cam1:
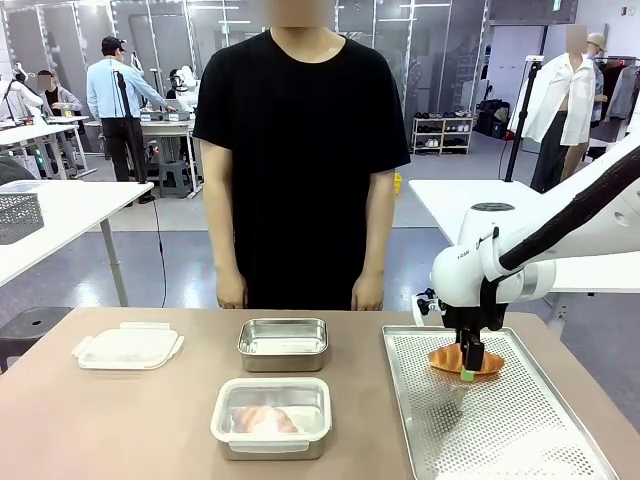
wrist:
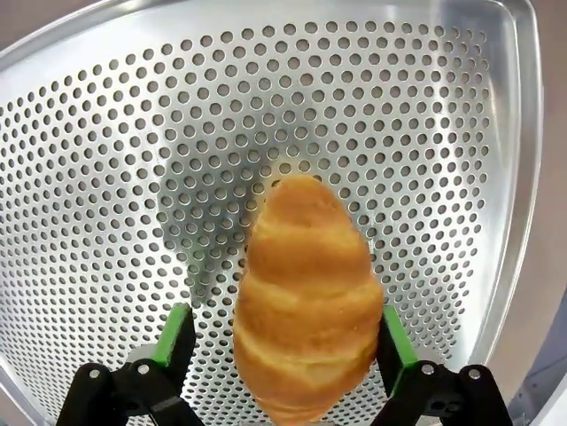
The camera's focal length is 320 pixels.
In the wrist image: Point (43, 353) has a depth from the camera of 0.17 m.
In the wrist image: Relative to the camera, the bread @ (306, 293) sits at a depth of 0.11 m.
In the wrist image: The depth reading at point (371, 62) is 0.12 m.
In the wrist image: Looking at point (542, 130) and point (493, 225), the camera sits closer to point (542, 130).
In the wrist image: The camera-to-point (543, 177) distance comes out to 0.14 m.
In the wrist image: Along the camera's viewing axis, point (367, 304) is 0.12 m out.
